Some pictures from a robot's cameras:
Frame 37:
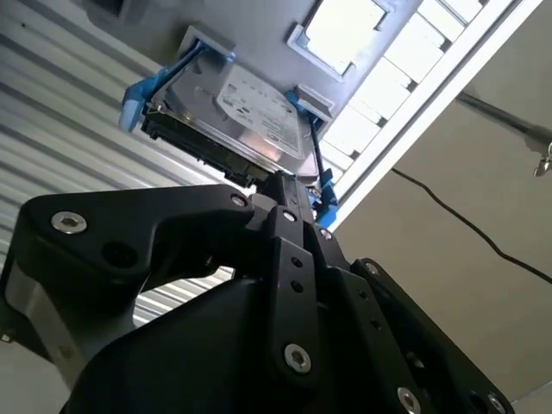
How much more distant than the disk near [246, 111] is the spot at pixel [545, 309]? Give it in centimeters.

152.8 centimetres

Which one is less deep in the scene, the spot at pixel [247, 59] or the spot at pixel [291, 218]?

the spot at pixel [291, 218]

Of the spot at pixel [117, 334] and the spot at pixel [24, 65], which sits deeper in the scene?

the spot at pixel [24, 65]

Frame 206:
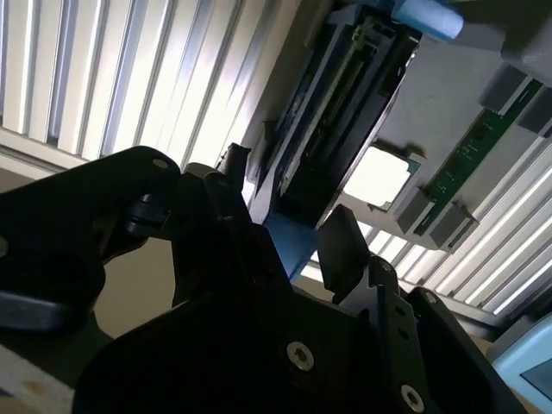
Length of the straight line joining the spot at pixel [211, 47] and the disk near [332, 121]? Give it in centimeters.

16.5 centimetres

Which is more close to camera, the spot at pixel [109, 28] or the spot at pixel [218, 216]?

the spot at pixel [218, 216]

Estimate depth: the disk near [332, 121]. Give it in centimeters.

10.4 centimetres

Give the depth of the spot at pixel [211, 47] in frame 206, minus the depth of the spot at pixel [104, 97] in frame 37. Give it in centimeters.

-7.1 centimetres

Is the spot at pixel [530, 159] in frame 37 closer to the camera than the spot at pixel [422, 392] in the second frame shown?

nope

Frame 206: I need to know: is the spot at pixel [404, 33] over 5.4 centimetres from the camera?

yep

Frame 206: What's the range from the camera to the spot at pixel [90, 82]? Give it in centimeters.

24.8 centimetres

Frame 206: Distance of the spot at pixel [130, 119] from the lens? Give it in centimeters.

26.2 centimetres

